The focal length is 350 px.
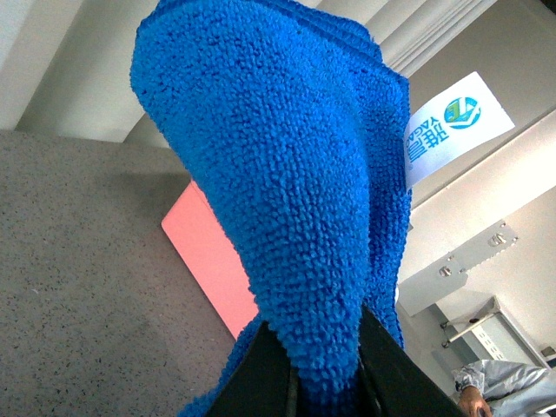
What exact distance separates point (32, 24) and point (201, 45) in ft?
1.081

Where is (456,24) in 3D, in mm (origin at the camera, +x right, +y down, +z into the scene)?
(450, -475, 863)

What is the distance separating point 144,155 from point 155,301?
0.924ft

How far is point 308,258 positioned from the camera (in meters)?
0.070

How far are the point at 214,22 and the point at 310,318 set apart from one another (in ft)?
0.244

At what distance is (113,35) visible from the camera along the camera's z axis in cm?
40.4

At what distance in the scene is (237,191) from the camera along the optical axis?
76 millimetres

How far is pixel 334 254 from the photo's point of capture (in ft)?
0.236

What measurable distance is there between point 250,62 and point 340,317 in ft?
0.206

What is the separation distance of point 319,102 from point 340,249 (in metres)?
0.041

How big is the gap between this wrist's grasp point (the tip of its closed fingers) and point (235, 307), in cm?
37.1

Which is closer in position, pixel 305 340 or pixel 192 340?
pixel 305 340

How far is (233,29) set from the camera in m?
0.087

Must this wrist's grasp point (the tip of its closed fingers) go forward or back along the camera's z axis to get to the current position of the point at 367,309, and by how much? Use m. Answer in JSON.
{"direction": "back", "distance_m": 0.020}

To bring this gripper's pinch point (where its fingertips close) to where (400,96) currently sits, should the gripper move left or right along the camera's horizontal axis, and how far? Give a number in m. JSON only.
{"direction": "right", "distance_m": 0.040}

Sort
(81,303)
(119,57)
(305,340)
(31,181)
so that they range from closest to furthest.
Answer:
(305,340) < (81,303) < (31,181) < (119,57)

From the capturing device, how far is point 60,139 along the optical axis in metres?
0.454

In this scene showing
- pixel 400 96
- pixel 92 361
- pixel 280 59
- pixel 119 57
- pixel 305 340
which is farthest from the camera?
pixel 119 57

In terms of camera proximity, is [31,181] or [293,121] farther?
[31,181]

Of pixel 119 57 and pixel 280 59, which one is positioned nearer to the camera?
pixel 280 59

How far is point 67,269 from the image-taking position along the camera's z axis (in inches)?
13.63

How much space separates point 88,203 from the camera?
421 millimetres

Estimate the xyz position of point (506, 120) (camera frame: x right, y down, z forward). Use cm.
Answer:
(7.5, -3.1, 11.3)

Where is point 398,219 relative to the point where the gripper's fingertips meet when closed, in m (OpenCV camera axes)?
(0.033, -0.019, 0.018)

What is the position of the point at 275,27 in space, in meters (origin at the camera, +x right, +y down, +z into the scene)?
(0.000, -0.051, 0.094)

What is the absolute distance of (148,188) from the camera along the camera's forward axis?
533 mm

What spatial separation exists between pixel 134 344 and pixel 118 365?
28 mm
